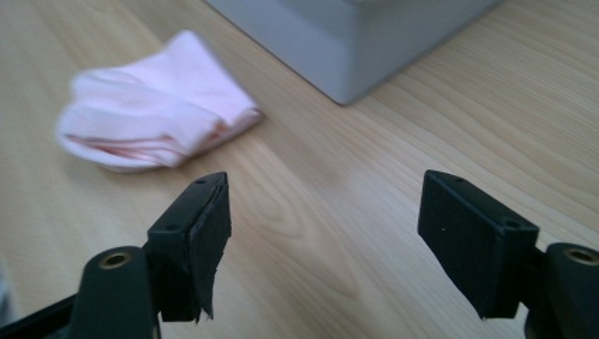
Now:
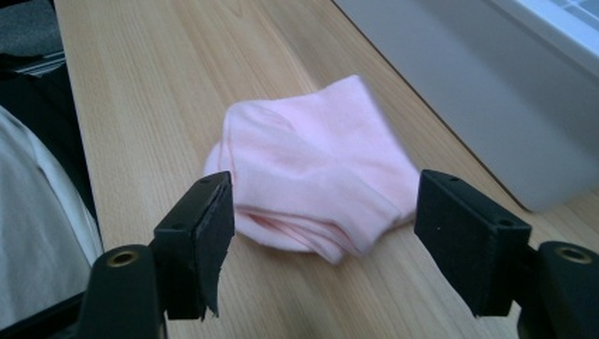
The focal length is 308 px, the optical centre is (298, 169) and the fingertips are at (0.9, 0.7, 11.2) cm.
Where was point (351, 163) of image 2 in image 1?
[190, 96]
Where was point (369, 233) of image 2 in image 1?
[193, 134]
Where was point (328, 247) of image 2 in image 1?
[168, 157]
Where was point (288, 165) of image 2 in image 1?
[133, 106]
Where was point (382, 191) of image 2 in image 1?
[213, 109]
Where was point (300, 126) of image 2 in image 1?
[148, 79]
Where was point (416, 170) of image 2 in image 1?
[242, 89]
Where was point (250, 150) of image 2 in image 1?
[98, 100]
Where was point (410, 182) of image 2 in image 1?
[236, 99]
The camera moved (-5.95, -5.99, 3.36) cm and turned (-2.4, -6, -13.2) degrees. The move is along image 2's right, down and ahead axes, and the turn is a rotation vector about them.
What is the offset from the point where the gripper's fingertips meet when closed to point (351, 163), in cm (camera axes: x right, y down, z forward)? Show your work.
Same point in image 1: (190, 96)
Lens distortion: small
Without the rotation = (190, 96) rotated by (2.4, 6, 13.2) degrees = (244, 66)
Shift in x = 244 - 351 = -107 px
Pixels from centre = 244 - 298 = -54 px
Depth = (focal length * move right - pixels from centre * move ahead) / shift = (308 * (-5.95) - (-54) * 3.36) / (-107) = (-1832.6 - (-181.44)) / (-107) = -1651.16 / (-107) = 15.4 cm
Right of the camera = (x - centre x) * depth / focal length = (351 - 298) * 15.4 / 308 = 2.7 cm
Down from the camera = (y - centre y) * depth / focal length = (163 - 169) * 15.4 / 308 = -0.3 cm
From the fingertips = (right, down, depth) - fingertips = (2.7, -0.3, 15.4) - (0.9, 0.7, 11.2) = (1.8, -1.0, 4.2) cm
Between the fingers? no
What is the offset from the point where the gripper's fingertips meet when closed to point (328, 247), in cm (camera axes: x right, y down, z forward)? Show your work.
Same point in image 1: (168, 157)
Lens distortion: small
Without the rotation = (168, 157) rotated by (2.4, 6, 13.2) degrees = (211, 120)
Shift in y = 120 - 247 = -127 px
Pixels from centre = 120 - 169 = -49 px
Depth = (focal length * move down - pixels from centre * move ahead) / shift = (308 * (-5.99) - (-49) * 3.36) / (-127) = (-1844.92 - (-164.64)) / (-127) = -1680.28 / (-127) = 13.2 cm
Right of the camera = (x - centre x) * depth / focal length = (328 - 298) * 13.2 / 308 = 1.3 cm
Down from the camera = (y - centre y) * depth / focal length = (247 - 169) * 13.2 / 308 = 3.3 cm
From the fingertips = (right, down, depth) - fingertips = (1.3, 3.3, 13.2) - (0.9, 0.7, 11.2) = (0.4, 2.6, 2.0) cm
Between the fingers? no
